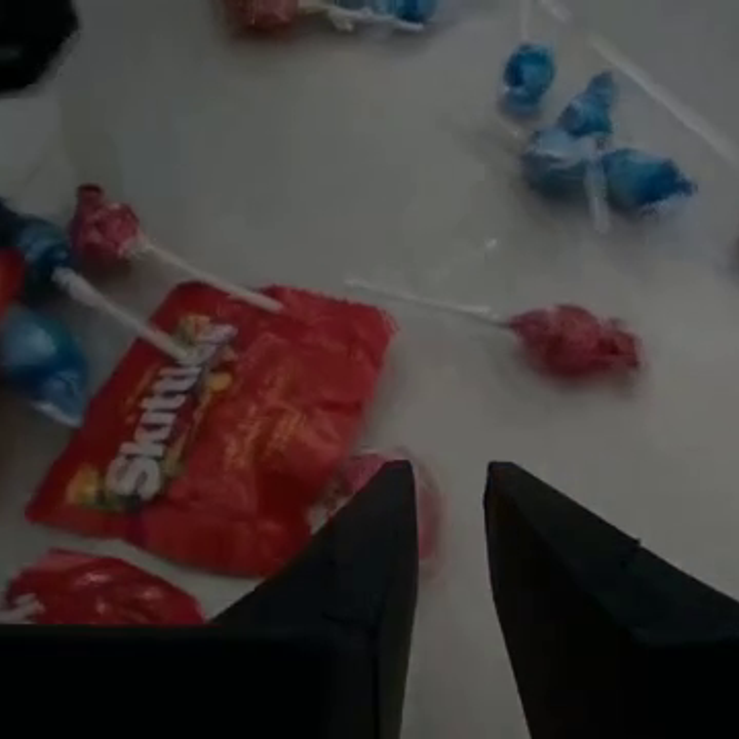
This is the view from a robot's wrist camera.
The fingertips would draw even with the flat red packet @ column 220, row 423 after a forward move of 5.6 cm.
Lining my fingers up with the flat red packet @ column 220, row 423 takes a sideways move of 5.3 cm left.
